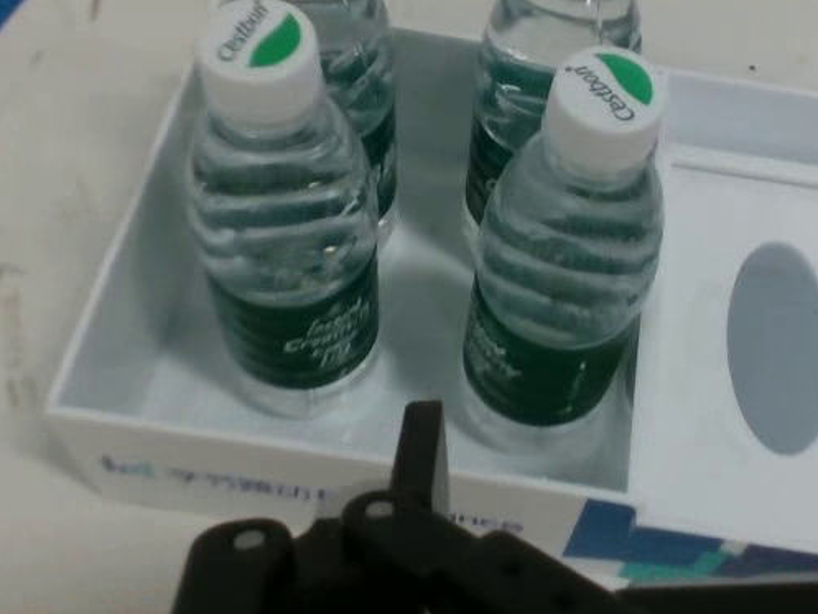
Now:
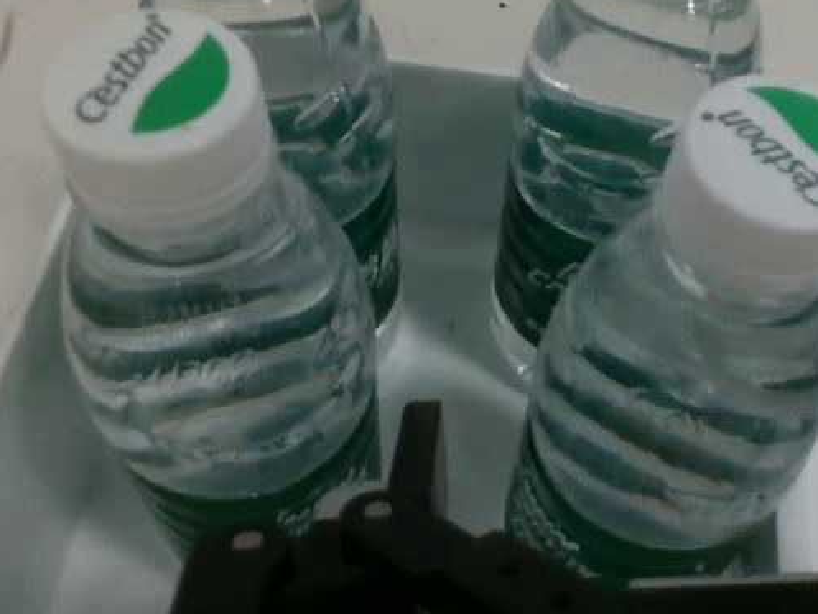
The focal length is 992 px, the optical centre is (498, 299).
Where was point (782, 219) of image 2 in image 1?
[603, 127]
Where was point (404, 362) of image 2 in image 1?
[398, 250]
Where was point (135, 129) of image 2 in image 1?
[249, 65]
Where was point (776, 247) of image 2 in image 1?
[601, 144]
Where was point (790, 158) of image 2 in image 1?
[611, 94]
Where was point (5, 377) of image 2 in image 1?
[128, 236]
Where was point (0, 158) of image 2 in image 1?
[94, 92]
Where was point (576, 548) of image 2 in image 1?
[504, 353]
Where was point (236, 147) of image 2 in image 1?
[302, 78]
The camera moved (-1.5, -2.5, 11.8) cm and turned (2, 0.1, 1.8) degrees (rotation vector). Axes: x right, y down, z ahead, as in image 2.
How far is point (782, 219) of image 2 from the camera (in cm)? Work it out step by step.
Match in image 1: (603, 127)
Lens distortion: small
Corrected for the turn = (603, 127) rotated by (-2, -0.1, -1.8) degrees = (596, 159)
Parallax in x = 596 − 782 = -186 px
Pixels from centre = 596 − 498 = 98 px
Depth = (focal length × move right − pixels from centre × move ahead) / parallax = (992 × (-1.5) − 98 × 11.8) / (-186) = (-1488 − 1156.4) / (-186) = -2644.4 / (-186) = 14.2 cm
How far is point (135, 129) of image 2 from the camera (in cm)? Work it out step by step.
Match in image 1: (249, 65)
Lens distortion: small
Corrected for the turn = (249, 65) rotated by (-2, -0.1, -1.8) degrees = (242, 109)
Parallax in x = 242 − 135 = 107 px
Pixels from centre = 242 − 498 = -256 px
Depth = (focal length × move right − pixels from centre × move ahead) / parallax = (992 × (-1.5) − (-256) × 11.8) / 107 = (-1488 − (-3020.8)) / 107 = 1532.8 / 107 = 14.3 cm
